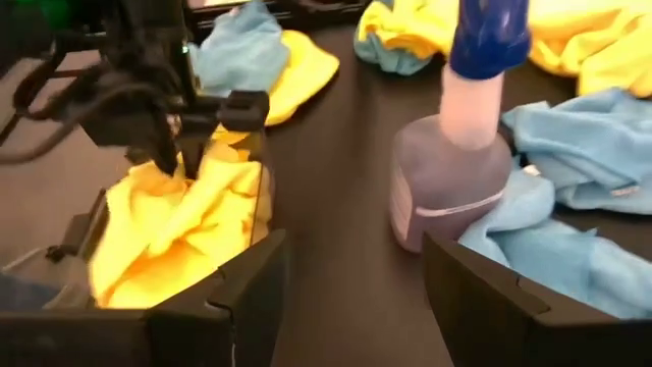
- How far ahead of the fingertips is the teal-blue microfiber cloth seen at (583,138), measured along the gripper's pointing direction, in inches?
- 9.9 in from the fingertips.
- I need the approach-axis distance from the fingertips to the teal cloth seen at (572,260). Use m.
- The teal cloth seen at (572,260) is 0.147 m ahead.
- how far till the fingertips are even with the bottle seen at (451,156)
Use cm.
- About 14.0 cm.
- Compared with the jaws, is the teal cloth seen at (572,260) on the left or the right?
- Pretty sure it's right.
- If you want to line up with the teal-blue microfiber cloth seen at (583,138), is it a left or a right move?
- For the teal-blue microfiber cloth seen at (583,138), it's right.
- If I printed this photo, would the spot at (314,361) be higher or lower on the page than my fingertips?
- The spot at (314,361) is lower in the photo.
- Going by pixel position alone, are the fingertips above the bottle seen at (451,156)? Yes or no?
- No.
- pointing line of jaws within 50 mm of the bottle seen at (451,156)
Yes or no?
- no
